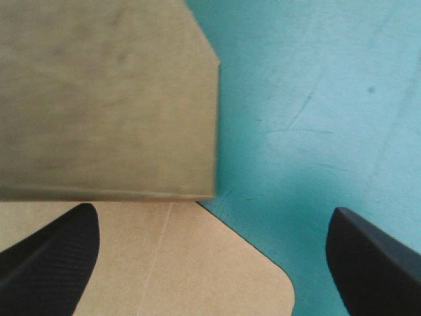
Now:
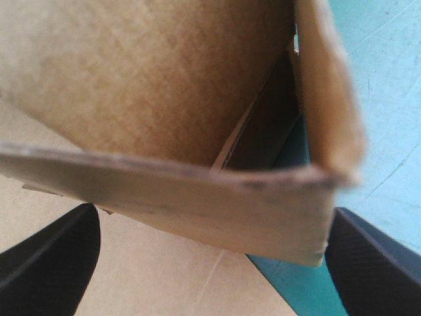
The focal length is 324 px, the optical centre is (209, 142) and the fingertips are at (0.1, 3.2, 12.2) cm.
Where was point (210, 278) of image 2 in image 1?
[166, 224]
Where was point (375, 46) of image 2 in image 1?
out of view
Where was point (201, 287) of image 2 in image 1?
[160, 232]
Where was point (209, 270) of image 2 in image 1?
[164, 219]
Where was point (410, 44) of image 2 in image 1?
out of view
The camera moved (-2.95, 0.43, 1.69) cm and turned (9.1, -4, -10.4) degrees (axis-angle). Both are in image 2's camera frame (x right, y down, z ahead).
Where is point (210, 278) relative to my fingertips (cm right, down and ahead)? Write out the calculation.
Same point in image 1: (166, 224)
Lens distortion: small
Without the rotation = (166, 224) rotated by (-9.1, 4, 10.4) degrees = (168, 273)
Disparity in x = 168 − 210 = -42 px
Pixels from centre = 168 − 209 = -41 px
Depth = (focal length × move right − pixels from centre × move ahead) / disparity = (324 × (-2.95) − (-41) × 1.69) / (-42) = (-955.8 − (-69.29)) / (-42) = -886.51 / (-42) = 21.1 cm
Right of the camera ≈ 0.1 cm
Down from the camera ≈ 8.7 cm
Offset = (right, down, depth) − fingertips = (0.1, 8.7, 21.1) − (0.1, 3.2, 12.2) = (0.0, 5.5, 8.9) cm
If I closed now, would that point be between the fingertips? no
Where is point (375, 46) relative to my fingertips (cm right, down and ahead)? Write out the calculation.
Same point in image 1: out of view, so can't triangulate
Estimated depth ≈ 22.5 cm
Right of the camera = (x − centre x) × depth / focal length = (375 − 209) × 22.5 / 324 = 11.5 cm
Down from the camera = (y − centre y) × depth / focal length = (46 − 142) × 22.5 / 324 = -6.7 cm
Offset = (right, down, depth) − fingertips = (11.5, -6.7, 22.5) − (0.1, 3.2, 12.2) = (11.4, -9.9, 10.3) cm
If I closed now, would that point be between the fingertips? no
